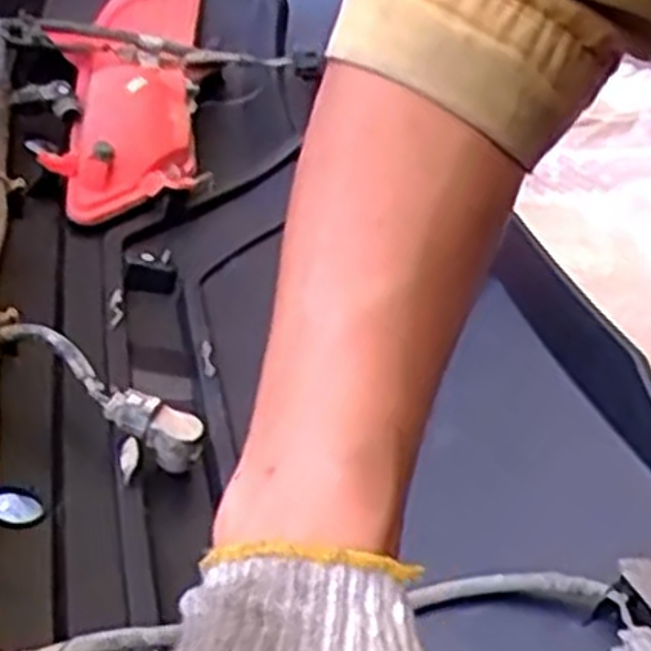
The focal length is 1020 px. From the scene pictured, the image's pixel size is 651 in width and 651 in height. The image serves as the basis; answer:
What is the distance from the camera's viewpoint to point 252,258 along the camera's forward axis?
0.770 metres

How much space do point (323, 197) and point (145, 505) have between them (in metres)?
0.273

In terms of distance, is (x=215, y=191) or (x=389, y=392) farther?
(x=215, y=191)

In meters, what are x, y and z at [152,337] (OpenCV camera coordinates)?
(-0.117, 0.008, 0.692)

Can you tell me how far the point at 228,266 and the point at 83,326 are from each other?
12.7 cm

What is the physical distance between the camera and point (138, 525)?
526mm

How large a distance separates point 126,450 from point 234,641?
32.2 cm

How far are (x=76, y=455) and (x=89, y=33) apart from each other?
0.458 metres

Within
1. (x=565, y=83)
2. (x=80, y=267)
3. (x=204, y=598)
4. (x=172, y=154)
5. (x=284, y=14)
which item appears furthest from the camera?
(x=284, y=14)

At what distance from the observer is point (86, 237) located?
0.762 meters

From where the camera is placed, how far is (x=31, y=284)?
702 mm

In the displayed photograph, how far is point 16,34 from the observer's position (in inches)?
32.62

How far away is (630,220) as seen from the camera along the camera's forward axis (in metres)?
1.049

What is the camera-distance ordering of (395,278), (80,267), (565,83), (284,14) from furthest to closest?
(284,14), (80,267), (565,83), (395,278)

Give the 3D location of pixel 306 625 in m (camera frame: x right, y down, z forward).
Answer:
(-0.005, 0.073, 0.244)

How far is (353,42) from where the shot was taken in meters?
0.338

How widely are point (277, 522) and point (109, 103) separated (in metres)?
0.612

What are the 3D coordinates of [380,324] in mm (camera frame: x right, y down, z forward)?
(16, 0, 293)

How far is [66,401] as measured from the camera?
610 millimetres

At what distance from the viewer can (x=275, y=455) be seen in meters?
0.282

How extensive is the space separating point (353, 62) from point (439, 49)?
29 millimetres

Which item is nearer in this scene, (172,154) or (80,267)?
(80,267)

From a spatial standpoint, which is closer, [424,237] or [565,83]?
[424,237]
